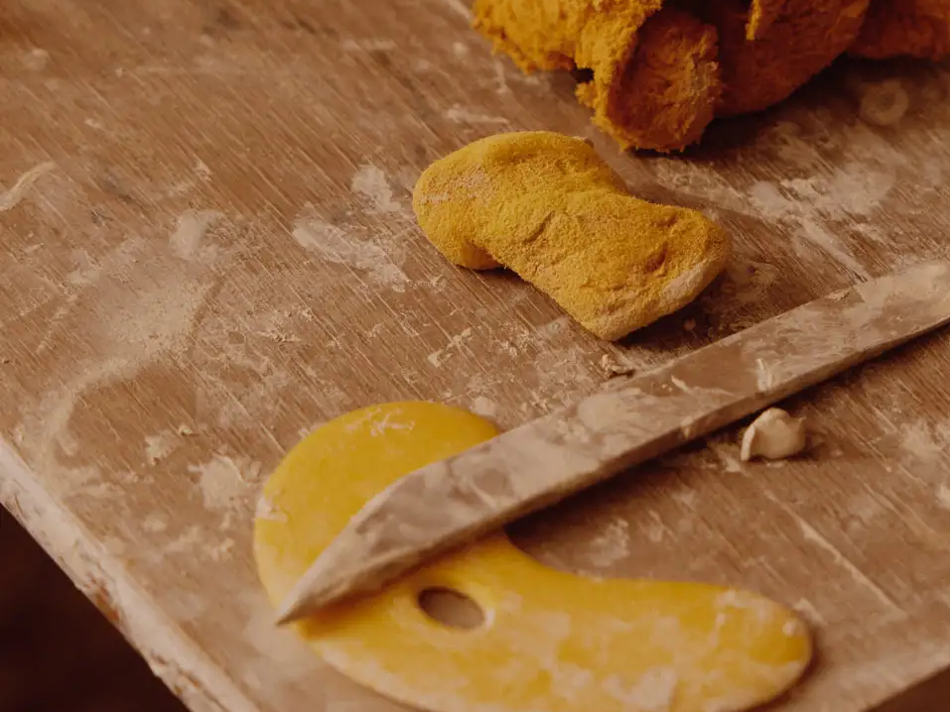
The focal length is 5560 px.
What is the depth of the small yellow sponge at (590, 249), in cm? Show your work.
Edges: (437, 160), (701, 293)
Physical span ≈ 6.8 cm
Apparent span = √((701 − 437)² + (293 − 160)²) = 296 px
Depth = focal length × physical span / apparent span = 5560 × 6.8 / 296 = 127.7 cm
